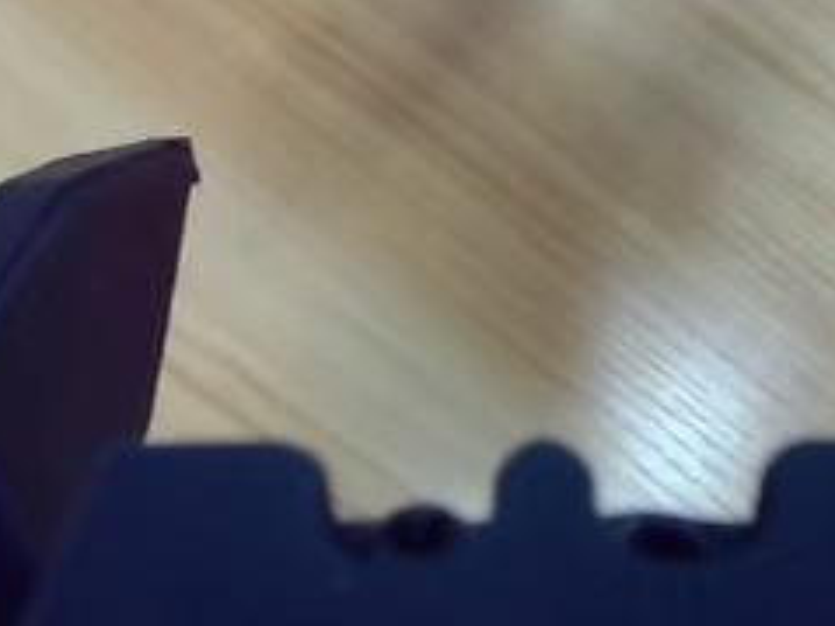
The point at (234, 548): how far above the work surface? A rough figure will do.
20 cm.
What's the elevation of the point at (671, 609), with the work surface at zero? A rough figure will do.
21 cm.
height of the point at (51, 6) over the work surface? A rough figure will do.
0 cm.
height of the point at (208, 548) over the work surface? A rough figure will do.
20 cm.
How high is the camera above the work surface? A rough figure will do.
25 cm.
